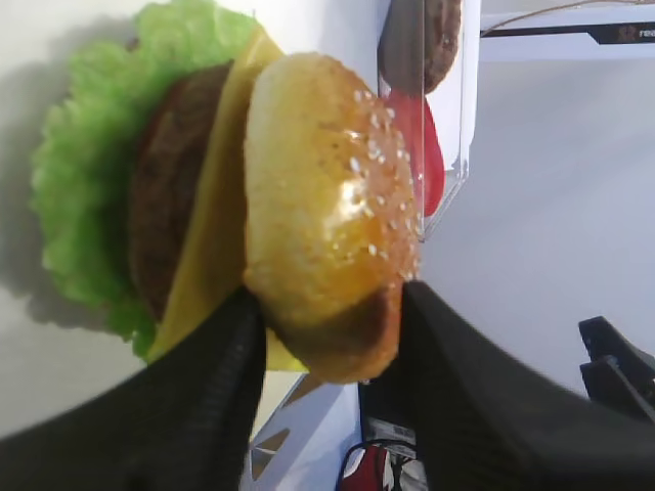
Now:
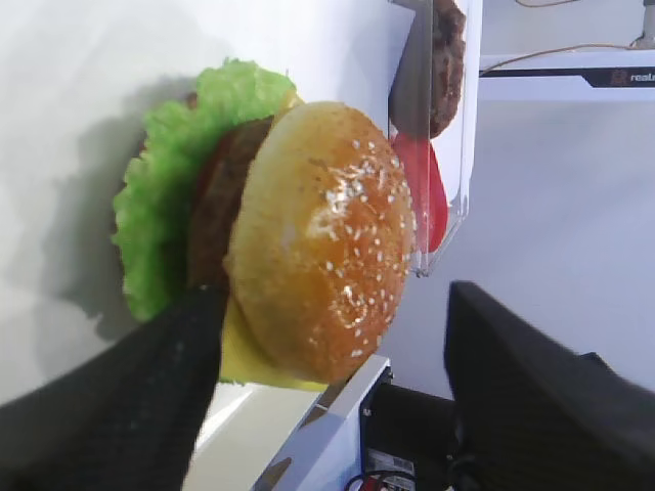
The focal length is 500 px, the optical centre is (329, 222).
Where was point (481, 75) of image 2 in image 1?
[482, 35]
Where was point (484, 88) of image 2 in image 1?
[485, 49]
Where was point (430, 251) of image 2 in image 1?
[426, 215]
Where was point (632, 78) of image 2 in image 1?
[641, 33]
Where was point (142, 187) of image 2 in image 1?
[68, 142]
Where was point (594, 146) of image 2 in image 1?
[599, 108]
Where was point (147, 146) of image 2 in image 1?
[72, 93]
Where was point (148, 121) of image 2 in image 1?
[74, 63]
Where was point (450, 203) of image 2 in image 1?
[450, 165]
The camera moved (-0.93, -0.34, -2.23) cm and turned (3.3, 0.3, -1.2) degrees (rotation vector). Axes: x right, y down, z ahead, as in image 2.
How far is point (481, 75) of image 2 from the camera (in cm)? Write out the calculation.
Same point in image 1: (482, 35)
Lens distortion: small
With the camera's turn undone = (482, 35) rotated by (-3.3, -0.3, 1.2) degrees = (480, 71)
Parallax in y = 71 - 75 = -4 px, too small to triangulate
Estimated depth: about 115.7 cm
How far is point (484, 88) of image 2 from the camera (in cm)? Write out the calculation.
Same point in image 1: (485, 49)
Lens distortion: small
With the camera's turn undone = (485, 49) rotated by (-3.3, -0.3, 1.2) degrees = (483, 84)
Parallax in y = 84 - 88 = -4 px, too small to triangulate
Estimated depth: about 116.4 cm
